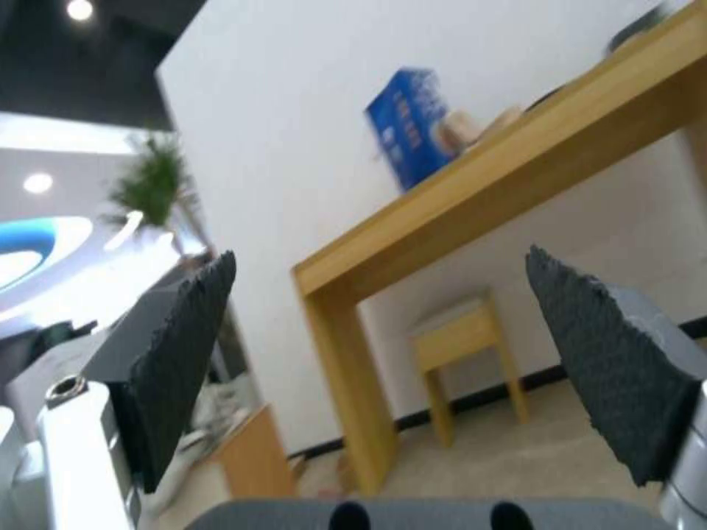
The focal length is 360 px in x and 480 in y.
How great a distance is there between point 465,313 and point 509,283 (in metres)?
0.280

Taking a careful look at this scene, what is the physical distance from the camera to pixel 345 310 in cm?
172.0

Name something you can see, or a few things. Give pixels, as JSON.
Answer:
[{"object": "wooden desk", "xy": [515, 184]}]

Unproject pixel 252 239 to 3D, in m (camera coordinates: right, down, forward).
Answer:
(-0.591, -0.115, 2.069)

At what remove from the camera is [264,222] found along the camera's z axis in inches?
79.38

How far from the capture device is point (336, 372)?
1526 millimetres

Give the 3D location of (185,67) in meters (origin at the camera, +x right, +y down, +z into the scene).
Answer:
(-1.008, -0.885, 2.107)

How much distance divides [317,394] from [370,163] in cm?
102.1

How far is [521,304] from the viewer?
1.516 metres

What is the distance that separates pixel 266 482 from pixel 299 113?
128.7 centimetres

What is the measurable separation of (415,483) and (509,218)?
2.870ft

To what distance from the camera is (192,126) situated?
84.61 inches

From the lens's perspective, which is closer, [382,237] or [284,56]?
[382,237]

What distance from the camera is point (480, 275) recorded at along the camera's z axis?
5.186 ft

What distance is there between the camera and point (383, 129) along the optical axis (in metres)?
1.301

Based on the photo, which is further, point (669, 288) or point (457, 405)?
point (457, 405)

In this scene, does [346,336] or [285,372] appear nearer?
[346,336]

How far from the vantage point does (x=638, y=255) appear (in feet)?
4.313
